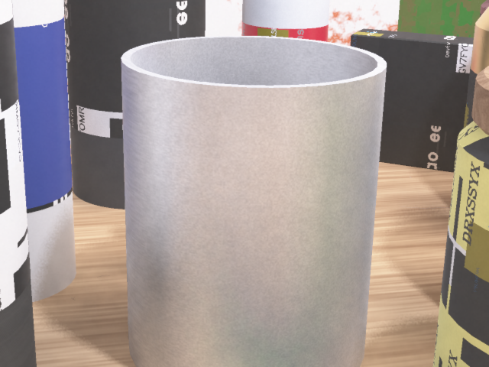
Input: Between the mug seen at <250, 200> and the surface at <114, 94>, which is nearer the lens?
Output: the mug seen at <250, 200>
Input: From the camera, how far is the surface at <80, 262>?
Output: 39.7 cm
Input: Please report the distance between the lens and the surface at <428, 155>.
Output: 53.8 cm
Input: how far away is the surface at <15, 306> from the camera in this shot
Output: 27.6 cm
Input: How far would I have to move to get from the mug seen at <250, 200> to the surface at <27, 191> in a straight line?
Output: 11.8 cm
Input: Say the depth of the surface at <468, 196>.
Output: 24.0 cm
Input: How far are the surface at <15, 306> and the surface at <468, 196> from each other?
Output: 14.6 cm
